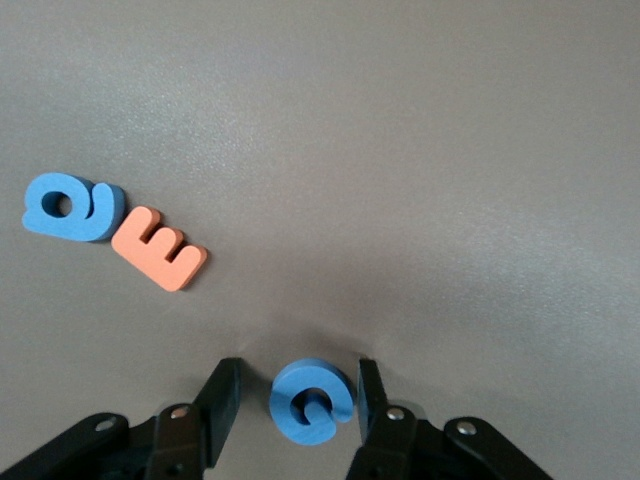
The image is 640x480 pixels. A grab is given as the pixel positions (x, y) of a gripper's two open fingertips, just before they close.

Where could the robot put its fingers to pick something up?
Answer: [[243, 394], [380, 399]]

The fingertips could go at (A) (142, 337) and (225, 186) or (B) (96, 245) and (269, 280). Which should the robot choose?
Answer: A

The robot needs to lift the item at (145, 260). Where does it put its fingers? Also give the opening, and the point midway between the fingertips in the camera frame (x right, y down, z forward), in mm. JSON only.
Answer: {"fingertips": [[21, 177], [218, 278]], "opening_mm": 84, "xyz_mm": [-78, -6, 149]}

